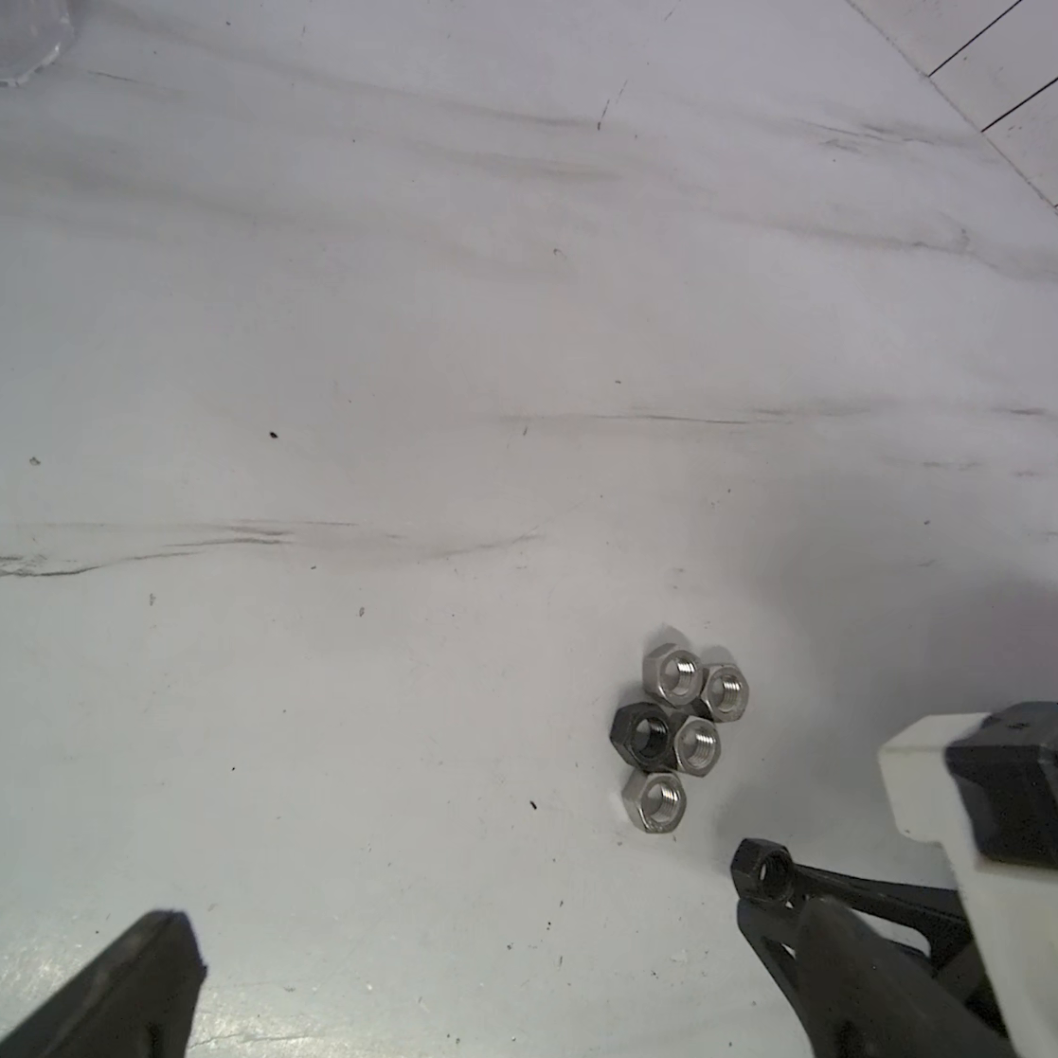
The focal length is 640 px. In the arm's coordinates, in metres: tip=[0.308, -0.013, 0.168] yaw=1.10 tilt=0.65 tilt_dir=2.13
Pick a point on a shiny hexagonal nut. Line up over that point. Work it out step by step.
Shiny hexagonal nut: pixel (651, 795)
Where the gripper would land: (322, 749)
Error right in the image ≈ 0.140 m
Error up in the image ≈ -0.026 m
Image right, in the arm's axes = (cos(yaw), sin(yaw)) = (cos(1.10), sin(1.10)) = (0.454, 0.891)
Image up, in the arm's axes = (-sin(yaw), cos(yaw)) = (-0.891, 0.454)
Move = error right × image right + error up × image up = 0.140 × (0.454, 0.891) + (-0.026) × (-0.891, 0.454) = (0.087, 0.113) m
Goal = tip + move = (0.308, -0.013) + (0.087, 0.113) = (0.395, 0.100) m
Distance to move = √(0.087² + 0.113²) = 0.143 m
Lined up before the move (within 0.02 m)? 0.143 ≥ 0.02, so no
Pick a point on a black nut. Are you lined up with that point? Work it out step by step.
Black nut: pixel (638, 727)
Where the gripper would land: (322, 749)
Error right in the image ≈ 0.136 m
Error up in the image ≈ 0.001 m
Image right, in the arm's axes = (cos(yaw), sin(yaw)) = (cos(1.10), sin(1.10)) = (0.454, 0.891)
Image up, in the arm's axes = (-sin(yaw), cos(yaw)) = (-0.891, 0.454)
Move = error right × image right + error up × image up = 0.136 × (0.454, 0.891) + 0.001 × (-0.891, 0.454) = (0.061, 0.122) m
Goal = tip + move = (0.308, -0.013) + (0.061, 0.122) = (0.369, 0.109) m
Distance to move = √(0.061² + 0.122²) = 0.136 m
Lined up (within 0.02 m)? 0.136 ≥ 0.02, so no
